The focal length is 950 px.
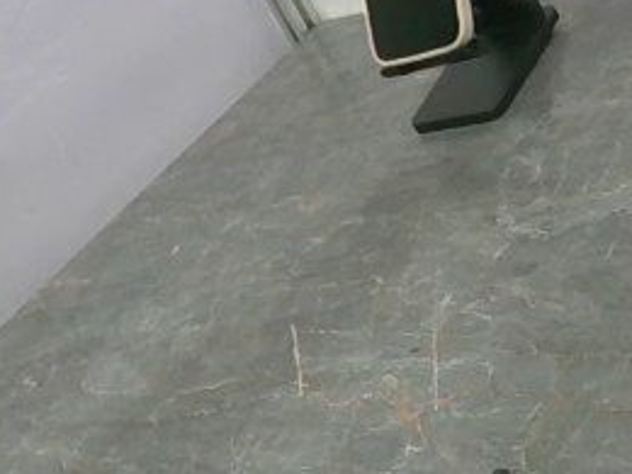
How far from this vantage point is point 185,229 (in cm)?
75.4

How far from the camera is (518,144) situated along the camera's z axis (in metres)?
0.596

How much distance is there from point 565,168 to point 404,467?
214 mm

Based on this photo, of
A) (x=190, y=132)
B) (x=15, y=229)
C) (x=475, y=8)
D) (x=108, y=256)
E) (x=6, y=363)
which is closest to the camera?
(x=475, y=8)

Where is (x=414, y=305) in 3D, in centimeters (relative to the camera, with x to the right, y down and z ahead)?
(5.2, 3.7, 51.6)

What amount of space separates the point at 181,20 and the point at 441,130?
0.406 meters

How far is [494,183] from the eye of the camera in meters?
0.575

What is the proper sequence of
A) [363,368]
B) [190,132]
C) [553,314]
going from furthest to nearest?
[190,132], [363,368], [553,314]

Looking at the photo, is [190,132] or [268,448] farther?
[190,132]

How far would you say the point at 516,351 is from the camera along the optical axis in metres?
0.445

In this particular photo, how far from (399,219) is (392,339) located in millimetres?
115

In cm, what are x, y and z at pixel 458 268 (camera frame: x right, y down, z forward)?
(7.6, 1.8, 52.4)

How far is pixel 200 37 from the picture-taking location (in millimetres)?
989

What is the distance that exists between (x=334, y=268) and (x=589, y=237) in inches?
6.43

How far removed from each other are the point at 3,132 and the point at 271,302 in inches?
15.61

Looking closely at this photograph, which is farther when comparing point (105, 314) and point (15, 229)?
point (15, 229)

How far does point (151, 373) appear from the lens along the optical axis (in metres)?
0.603

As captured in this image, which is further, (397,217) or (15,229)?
(15,229)

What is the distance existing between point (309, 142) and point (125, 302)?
0.193 m

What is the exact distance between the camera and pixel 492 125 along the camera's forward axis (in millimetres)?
634

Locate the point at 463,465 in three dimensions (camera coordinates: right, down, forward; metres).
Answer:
(0.063, 0.098, 0.403)

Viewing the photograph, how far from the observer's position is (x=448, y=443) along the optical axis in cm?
41.8

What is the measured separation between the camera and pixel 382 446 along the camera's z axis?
1.440 feet
